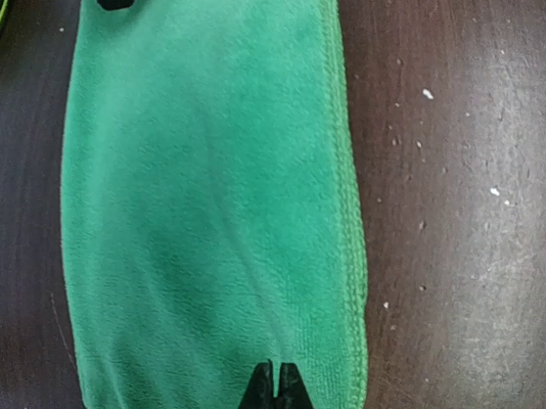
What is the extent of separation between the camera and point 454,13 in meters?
0.126

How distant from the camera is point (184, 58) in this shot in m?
0.143

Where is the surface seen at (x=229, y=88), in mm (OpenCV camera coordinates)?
(-19, -49, 134)

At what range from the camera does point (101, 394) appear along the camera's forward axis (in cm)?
13.7

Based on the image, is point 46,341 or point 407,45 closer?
point 407,45

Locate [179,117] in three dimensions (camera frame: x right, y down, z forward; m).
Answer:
(-0.042, -0.039, 0.140)

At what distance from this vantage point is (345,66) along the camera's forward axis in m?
0.138

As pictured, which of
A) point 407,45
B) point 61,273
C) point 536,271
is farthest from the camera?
point 61,273

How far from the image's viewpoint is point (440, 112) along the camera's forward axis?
125 millimetres

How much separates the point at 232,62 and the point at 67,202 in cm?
11.1

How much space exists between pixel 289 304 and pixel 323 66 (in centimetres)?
9.6

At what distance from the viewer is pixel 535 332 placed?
0.103m

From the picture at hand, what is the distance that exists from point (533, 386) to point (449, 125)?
124 mm

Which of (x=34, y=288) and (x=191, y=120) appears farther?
(x=34, y=288)

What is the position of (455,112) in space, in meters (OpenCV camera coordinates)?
(0.078, -0.040, 0.123)

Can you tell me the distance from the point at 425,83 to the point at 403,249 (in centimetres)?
7.3

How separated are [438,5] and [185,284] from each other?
0.582 ft

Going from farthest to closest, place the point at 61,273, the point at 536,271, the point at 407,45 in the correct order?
the point at 61,273
the point at 407,45
the point at 536,271

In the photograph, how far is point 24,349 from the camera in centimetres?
18.0

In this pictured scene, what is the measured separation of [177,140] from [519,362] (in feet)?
0.592

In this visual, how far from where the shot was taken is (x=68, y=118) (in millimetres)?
155

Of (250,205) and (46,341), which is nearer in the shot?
(250,205)

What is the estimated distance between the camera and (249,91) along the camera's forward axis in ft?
0.431
